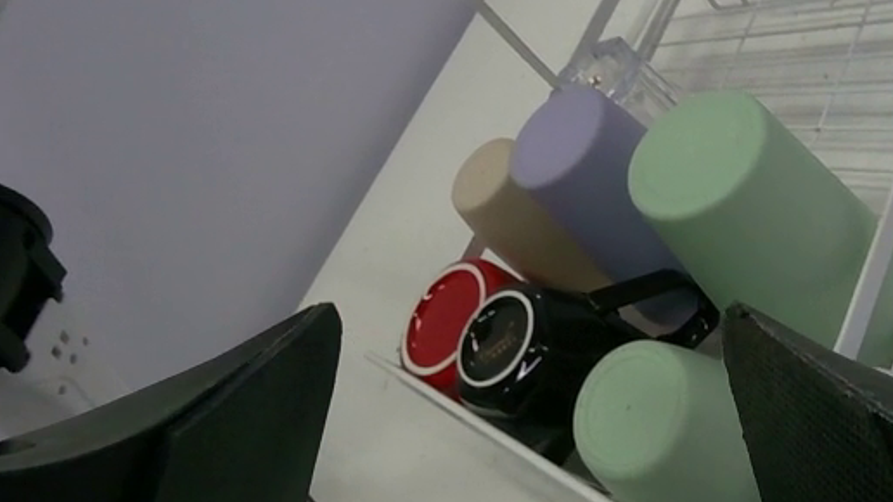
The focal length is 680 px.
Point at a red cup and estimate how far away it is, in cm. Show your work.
Pixel: (469, 283)
Opposite edges: (422, 377), (485, 260)
Apparent size = √((485 − 422)² + (377 − 260)²) = 133 px
Physical size ≈ 7.3 cm
Distance from the camera = focal length × physical size / apparent size = 680 × 7.3 / 133 = 37.3 cm
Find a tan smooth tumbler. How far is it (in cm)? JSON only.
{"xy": [495, 208], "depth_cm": 38.5}
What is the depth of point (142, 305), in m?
0.77
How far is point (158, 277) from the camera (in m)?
0.78
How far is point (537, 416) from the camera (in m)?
0.29
